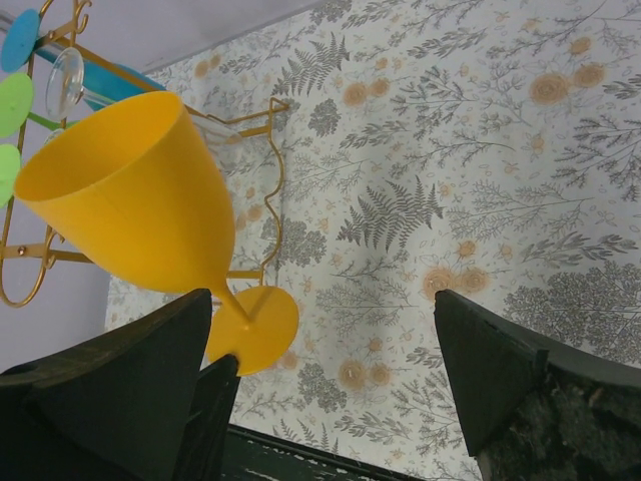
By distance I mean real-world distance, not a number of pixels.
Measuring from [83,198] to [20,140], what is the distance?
34.8cm

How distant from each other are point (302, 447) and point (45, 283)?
2.119 ft

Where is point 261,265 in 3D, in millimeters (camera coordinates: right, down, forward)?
(-100, 32, 636)

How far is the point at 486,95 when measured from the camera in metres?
0.497

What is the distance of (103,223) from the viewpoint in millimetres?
163

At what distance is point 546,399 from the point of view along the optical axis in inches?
2.85

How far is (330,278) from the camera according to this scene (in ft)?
1.898

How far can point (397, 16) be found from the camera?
0.581 meters

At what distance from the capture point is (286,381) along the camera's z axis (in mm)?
593

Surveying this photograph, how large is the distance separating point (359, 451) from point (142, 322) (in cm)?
49.6

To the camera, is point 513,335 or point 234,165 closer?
point 513,335

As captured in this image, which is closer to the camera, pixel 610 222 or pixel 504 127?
pixel 610 222

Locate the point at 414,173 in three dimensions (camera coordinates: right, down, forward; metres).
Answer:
(0.122, -0.097, 0.533)

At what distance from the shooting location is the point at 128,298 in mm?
830

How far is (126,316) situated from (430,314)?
64.6cm

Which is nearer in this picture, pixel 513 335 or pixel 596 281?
pixel 513 335

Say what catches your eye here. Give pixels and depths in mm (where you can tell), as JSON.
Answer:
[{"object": "rack", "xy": [279, 225], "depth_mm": 638}, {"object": "glass", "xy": [130, 200]}]

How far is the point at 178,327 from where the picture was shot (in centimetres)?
11.4
